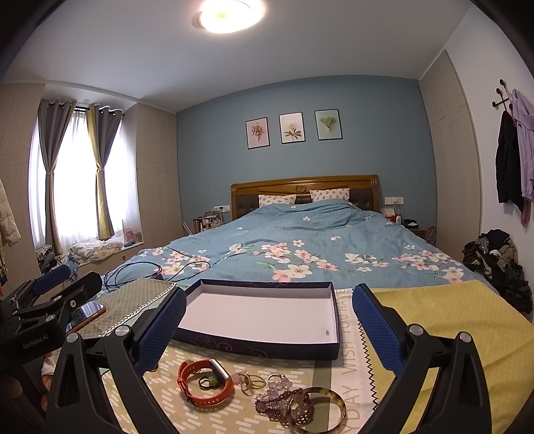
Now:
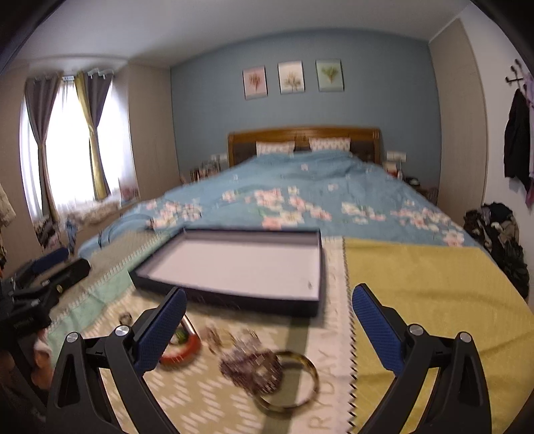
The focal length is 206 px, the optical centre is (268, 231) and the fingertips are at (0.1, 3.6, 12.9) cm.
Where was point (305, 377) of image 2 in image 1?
[334, 408]
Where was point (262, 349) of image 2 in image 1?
[293, 388]
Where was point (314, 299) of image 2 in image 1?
[333, 342]
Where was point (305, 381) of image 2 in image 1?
[334, 411]
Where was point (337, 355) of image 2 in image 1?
[359, 388]
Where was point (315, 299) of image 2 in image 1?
[334, 342]
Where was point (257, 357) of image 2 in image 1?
[289, 395]
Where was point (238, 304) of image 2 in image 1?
[265, 351]
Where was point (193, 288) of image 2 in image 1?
[219, 336]
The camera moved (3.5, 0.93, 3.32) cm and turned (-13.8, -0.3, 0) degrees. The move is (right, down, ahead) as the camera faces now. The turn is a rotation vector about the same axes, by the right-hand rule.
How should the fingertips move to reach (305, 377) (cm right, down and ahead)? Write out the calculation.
In image 1: (334, 408)
Lens distortion: too large to triangulate
Depth ~ 15.4 cm
Right of the camera ~ 3.5 cm
Down from the camera ~ 13.7 cm
Offset = (right, down, depth) - fingertips = (3.5, 13.7, 15.4) - (0.1, 3.6, 12.9) = (3.4, 10.1, 2.5) cm
Would the fingertips close on that exact spot? no
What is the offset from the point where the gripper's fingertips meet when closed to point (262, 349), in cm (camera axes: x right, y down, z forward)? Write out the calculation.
In image 1: (293, 388)
Lens distortion: too large to triangulate
Depth ~ 19.1 cm
Right of the camera ~ -0.6 cm
Down from the camera ~ 12.5 cm
Offset = (right, down, depth) - fingertips = (-0.6, 12.5, 19.1) - (0.1, 3.6, 12.9) = (-0.7, 8.9, 6.2) cm
Would the fingertips close on that exact spot? no
